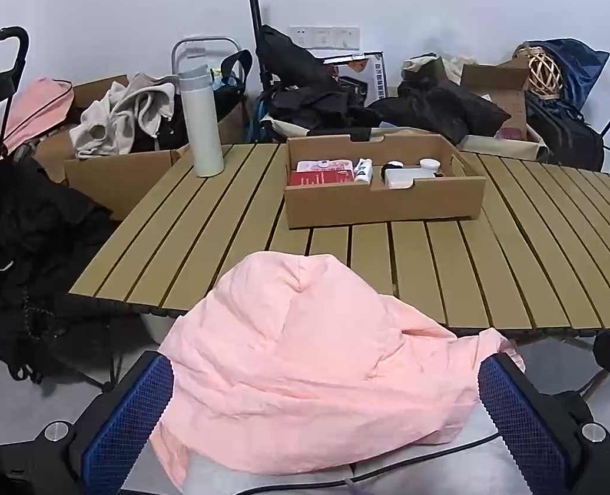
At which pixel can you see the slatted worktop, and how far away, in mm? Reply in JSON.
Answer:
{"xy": [504, 258], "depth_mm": 471}

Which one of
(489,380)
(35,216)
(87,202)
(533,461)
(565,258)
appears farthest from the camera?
(87,202)

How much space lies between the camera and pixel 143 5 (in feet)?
3.582

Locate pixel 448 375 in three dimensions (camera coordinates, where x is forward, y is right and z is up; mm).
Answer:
(275, 120, -108)

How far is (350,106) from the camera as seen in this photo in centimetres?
90.6

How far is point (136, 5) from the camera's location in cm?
109.1

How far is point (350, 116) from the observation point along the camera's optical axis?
882mm

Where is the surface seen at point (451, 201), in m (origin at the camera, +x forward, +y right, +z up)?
(0.531, 0.227, 0.072)

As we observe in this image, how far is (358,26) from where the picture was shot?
110.3cm

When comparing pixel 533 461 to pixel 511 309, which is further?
pixel 511 309

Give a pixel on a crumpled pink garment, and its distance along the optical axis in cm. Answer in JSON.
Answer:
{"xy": [304, 370], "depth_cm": 28.3}

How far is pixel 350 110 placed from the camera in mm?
898

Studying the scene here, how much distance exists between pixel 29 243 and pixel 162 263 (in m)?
0.484

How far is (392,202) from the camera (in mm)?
531

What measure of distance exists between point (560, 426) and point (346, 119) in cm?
88.6

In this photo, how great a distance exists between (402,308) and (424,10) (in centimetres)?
113.6

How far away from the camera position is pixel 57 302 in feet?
2.293

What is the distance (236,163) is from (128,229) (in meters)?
0.281

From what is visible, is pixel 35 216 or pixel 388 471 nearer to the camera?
pixel 388 471
